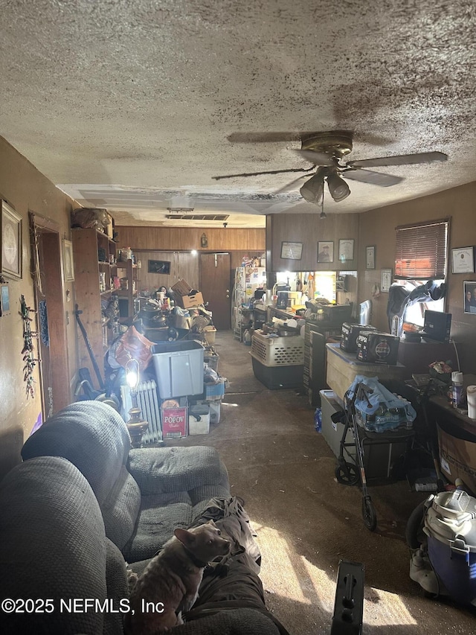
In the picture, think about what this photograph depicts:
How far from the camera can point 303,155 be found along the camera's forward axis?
2.06 meters

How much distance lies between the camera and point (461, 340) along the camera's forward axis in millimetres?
3344

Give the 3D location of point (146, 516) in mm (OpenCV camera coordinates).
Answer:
(-517, 1117, 2172)

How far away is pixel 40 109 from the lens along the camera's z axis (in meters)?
1.65

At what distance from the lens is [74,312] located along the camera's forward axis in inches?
162

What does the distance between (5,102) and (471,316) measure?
3.43m

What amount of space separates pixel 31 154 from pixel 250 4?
6.37ft

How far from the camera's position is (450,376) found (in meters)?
3.13

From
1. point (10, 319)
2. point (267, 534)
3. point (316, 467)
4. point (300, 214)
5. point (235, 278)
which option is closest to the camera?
point (10, 319)

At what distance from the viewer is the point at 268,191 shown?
3670 mm

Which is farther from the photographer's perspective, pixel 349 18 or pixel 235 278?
pixel 235 278

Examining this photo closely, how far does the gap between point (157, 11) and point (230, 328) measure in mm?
9216

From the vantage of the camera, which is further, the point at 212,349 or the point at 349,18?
the point at 212,349

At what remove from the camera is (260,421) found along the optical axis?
14.5ft

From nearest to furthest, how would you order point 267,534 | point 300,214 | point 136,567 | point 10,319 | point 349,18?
point 349,18, point 136,567, point 10,319, point 267,534, point 300,214

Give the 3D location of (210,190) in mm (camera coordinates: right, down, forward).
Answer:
(-260, -1211, 3697)

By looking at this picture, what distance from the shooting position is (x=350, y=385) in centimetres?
336

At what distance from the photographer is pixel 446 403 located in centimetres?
288

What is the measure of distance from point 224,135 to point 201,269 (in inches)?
300

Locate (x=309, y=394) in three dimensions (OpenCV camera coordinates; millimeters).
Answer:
(915, 987, 4977)

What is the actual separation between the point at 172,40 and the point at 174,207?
12.4 feet

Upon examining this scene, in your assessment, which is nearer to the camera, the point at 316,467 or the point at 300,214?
the point at 316,467

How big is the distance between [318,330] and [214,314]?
533 cm
